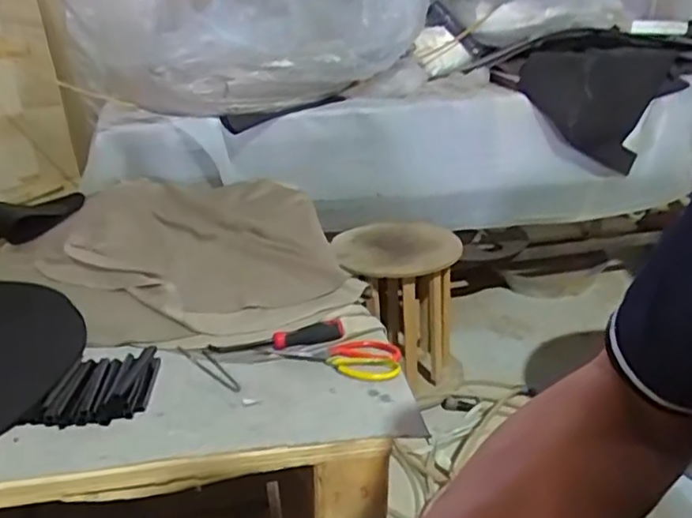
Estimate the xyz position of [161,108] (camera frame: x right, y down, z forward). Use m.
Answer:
(-0.447, -0.365, 1.523)

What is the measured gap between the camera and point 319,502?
2.422ft

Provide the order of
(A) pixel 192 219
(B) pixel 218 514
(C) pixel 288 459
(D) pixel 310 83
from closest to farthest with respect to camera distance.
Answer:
(C) pixel 288 459, (B) pixel 218 514, (A) pixel 192 219, (D) pixel 310 83

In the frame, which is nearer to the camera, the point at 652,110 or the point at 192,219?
the point at 192,219

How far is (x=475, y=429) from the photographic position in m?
1.393

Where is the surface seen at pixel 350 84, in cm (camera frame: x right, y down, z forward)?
(1.0, -41.8, 150.2)

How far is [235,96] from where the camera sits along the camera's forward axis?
53.87 inches

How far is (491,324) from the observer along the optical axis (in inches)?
70.60

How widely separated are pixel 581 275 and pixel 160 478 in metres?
1.596

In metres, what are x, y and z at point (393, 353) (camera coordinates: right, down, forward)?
(0.066, 0.131, 0.874)

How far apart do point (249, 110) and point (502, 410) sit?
35.01 inches

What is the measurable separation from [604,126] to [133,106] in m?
1.172

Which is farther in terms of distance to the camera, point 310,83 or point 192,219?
point 310,83

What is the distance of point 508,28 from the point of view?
5.316 feet

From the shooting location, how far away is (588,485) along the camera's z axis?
1.205 feet

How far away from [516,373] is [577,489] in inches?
49.96

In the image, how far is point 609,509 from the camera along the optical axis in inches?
14.89

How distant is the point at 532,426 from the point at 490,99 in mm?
1273

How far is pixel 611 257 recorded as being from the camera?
1.992m

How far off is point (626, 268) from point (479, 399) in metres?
0.817

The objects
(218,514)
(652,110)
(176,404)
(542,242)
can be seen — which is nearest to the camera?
(176,404)

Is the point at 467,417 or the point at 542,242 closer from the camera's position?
the point at 467,417

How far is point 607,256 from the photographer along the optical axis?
199.6cm
